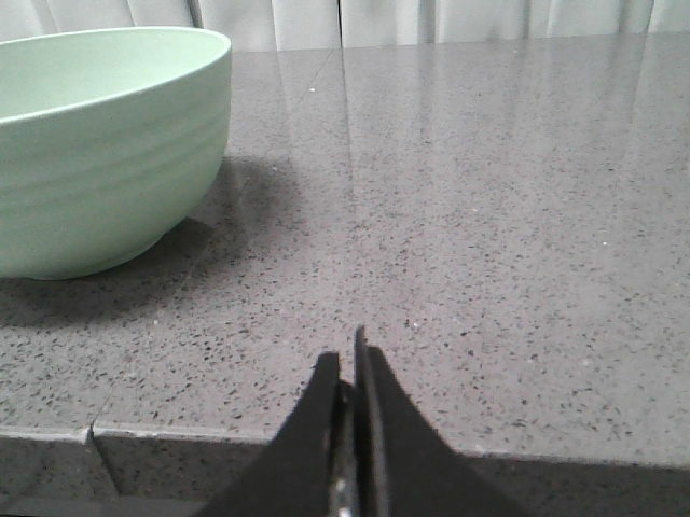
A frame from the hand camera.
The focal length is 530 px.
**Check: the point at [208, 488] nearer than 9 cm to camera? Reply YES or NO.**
NO

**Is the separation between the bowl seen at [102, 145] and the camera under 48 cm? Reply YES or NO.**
YES

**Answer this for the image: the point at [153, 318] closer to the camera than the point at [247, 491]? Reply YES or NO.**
NO

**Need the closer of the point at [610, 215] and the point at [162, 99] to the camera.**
point at [162, 99]

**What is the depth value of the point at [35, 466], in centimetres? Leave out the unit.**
19.6

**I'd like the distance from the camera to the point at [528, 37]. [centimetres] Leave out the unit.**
68.8

